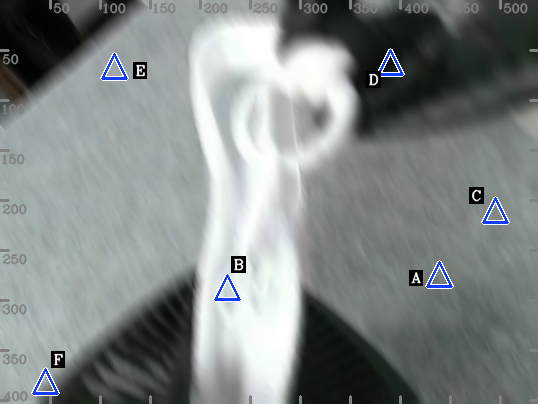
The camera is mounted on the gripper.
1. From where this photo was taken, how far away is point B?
10.8 centimetres
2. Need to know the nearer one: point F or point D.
point D
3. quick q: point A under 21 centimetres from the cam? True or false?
false
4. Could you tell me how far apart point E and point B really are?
44.4 centimetres
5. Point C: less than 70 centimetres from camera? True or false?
true
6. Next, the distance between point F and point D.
33.6 centimetres
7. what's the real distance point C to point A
5.6 centimetres
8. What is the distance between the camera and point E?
49.7 centimetres
